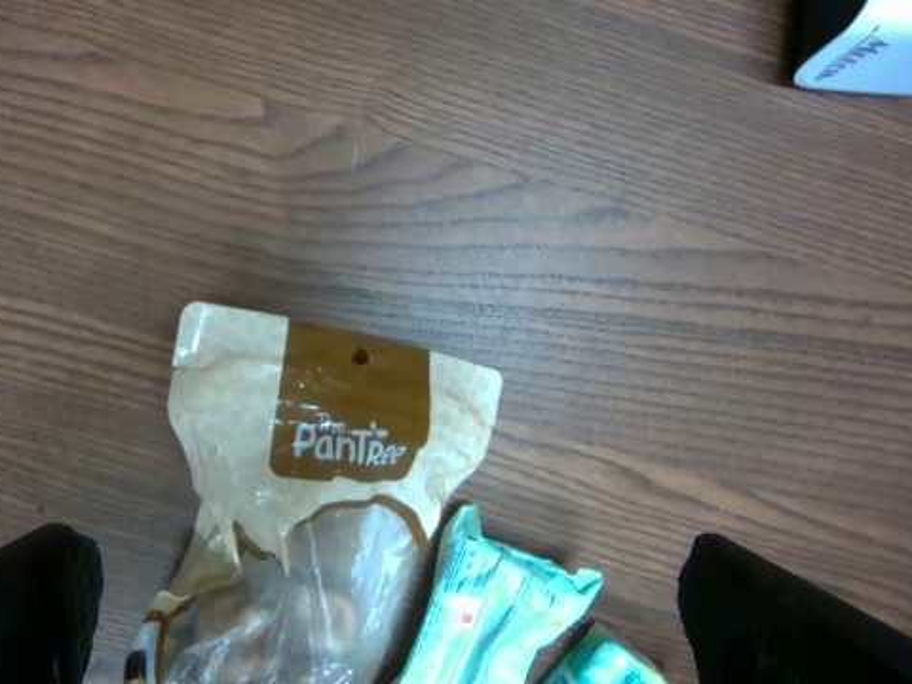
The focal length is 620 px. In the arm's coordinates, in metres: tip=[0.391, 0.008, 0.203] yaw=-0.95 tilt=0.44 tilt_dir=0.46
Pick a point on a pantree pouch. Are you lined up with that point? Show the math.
Pantree pouch: at (333, 420)
Where the gripper would land: (352, 418)
Offset right in the image ≈ -0.008 m
Offset up in the image ≈ -0.001 m
Image right, in the arm's axes = (cos(yaw), sin(yaw)) = (cos(-0.95), sin(-0.95)) = (0.582, -0.813)
Image up, in the arm's axes = (-sin(yaw), cos(yaw)) = (0.813, 0.582)
Move = offset right · image right + offset up · image up = -0.008 · (0.582, -0.813) + (-0.001) · (0.813, 0.582) = (-0.005, 0.006) m
New position = tip + move = (0.391, 0.008) + (-0.005, 0.006) = (0.386, 0.014) m
Distance to move = √((-0.005)² + 0.006²) = 0.008 m
Lined up (within 0.02 m)? 0.008 < 0.02, so yes
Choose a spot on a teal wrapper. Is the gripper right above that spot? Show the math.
Teal wrapper: at (612, 656)
Where the gripper would land: (352, 418)
Offset right in the image ≈ 0.125 m
Offset up in the image ≈ -0.118 m
Image right, in the arm's axes = (cos(yaw), sin(yaw)) = (cos(-0.95), sin(-0.95)) = (0.582, -0.813)
Image up, in the arm's axes = (-sin(yaw), cos(yaw)) = (0.813, 0.582)
Move = offset right · image right + offset up · image up = 0.125 · (0.582, -0.813) + (-0.118) · (0.813, 0.582) = (-0.023, -0.170) m
New position = tip + move = (0.391, 0.008) + (-0.023, -0.170) = (0.368, -0.162) m
Distance to move = √((-0.023)² + (-0.170)²) = 0.172 m
Lined up (within 0.02 m)? 0.172 ≥ 0.02, so no
